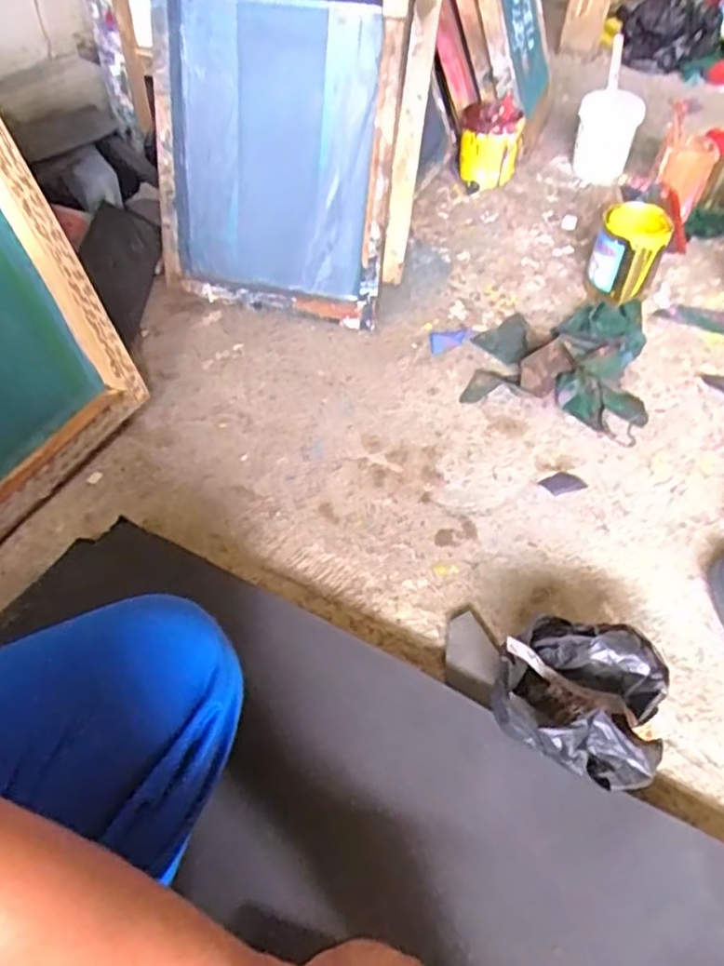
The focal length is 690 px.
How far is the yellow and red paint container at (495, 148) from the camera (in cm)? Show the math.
Edge pixels: (494, 99), (489, 190)
Real size ~ 19.1 cm
Apparent size = sqrt((494 - 489)**2 + (190 - 99)**2) = 91 px
Distance from the camera = focal length * real size / apparent size = 690 * 19.1 / 91 = 144.8 cm
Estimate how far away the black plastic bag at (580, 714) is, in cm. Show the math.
Edge pixels: (491, 696), (665, 696)
Real size ~ 16.4 cm
Apparent size = 665 - 491 = 174 px
Distance from the camera = focal length * real size / apparent size = 690 * 16.4 / 174 = 65.0 cm
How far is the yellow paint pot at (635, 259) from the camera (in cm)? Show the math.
Edge pixels: (647, 202), (611, 303)
Real size ~ 17.6 cm
Apparent size = sqrt((647 - 611)**2 + (303 - 202)**2) = 107 px
Distance from the camera = focal length * real size / apparent size = 690 * 17.6 / 107 = 113.5 cm
